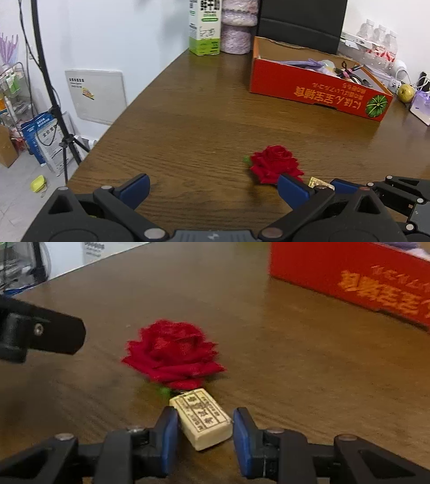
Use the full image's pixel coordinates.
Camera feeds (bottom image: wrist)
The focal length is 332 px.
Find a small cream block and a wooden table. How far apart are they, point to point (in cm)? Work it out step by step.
Small cream block: pixel (203, 419), depth ≈ 15.0 cm
Wooden table: pixel (294, 354), depth ≈ 24.3 cm
Offset across the image ≈ 7.2 cm
Depth offset = 24.3 - 15.0 = 9.3 cm
Distance = sqrt(offset across the image^2 + depth offset^2) = sqrt(7.2^2 + 9.3^2) = 11.8 cm
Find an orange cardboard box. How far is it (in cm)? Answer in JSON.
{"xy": [397, 292], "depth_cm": 27.8}
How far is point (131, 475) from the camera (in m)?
0.071
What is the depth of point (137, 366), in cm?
19.3
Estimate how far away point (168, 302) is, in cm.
31.3
